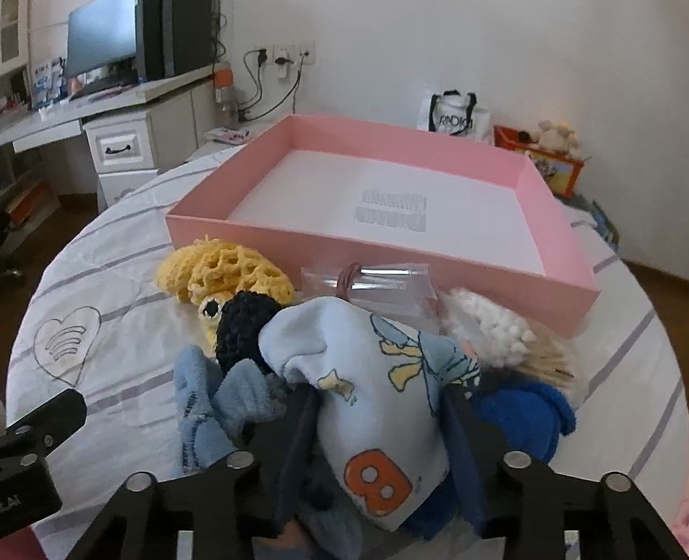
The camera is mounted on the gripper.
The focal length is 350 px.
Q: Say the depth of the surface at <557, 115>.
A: ~112.8 centimeters
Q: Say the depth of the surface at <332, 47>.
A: ~114.1 centimeters
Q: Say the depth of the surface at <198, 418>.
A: ~9.9 centimeters
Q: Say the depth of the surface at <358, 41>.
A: ~111.1 centimeters
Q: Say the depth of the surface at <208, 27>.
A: ~102.7 centimeters
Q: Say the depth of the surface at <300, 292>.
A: ~20.2 centimeters
